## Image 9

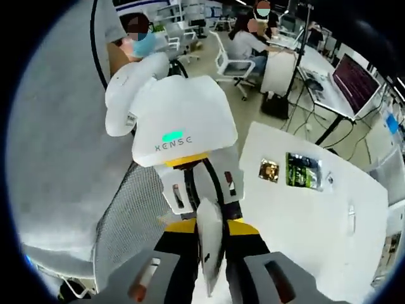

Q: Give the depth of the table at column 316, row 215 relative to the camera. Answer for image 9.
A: The camera sees the table at column 316, row 215 at a depth of 28.6 cm.
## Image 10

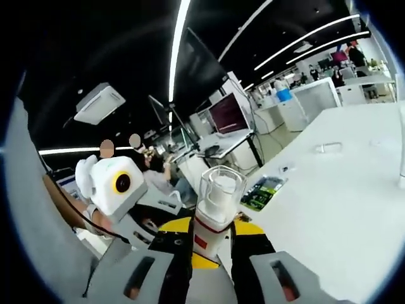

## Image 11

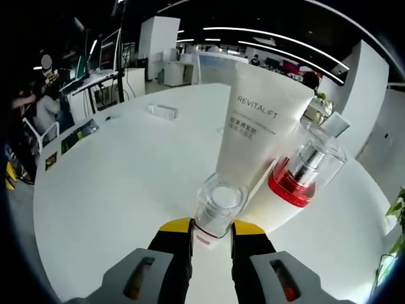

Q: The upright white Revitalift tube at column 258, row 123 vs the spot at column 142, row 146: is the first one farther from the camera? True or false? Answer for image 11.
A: False
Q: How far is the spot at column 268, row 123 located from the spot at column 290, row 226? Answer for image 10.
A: The Euclidean distance from the spot at column 268, row 123 to the spot at column 290, row 226 measures 374.6 cm.
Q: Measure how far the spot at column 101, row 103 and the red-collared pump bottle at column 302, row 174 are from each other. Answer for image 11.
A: The estimated distance from the red-collared pump bottle at column 302, row 174 to the spot at column 101, row 103 is 320.8 cm.
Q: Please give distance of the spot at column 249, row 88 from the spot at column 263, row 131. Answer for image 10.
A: In the real scene, the spot at column 249, row 88 and the spot at column 263, row 131 are separated by 281.6 cm, point to point.
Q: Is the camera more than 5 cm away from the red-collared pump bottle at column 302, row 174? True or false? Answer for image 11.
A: True
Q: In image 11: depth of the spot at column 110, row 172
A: The spot at column 110, row 172 is at a depth of 20.5 cm.
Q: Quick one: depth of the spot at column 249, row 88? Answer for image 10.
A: By my estimate, the spot at column 249, row 88 is 520.7 cm from the camera.
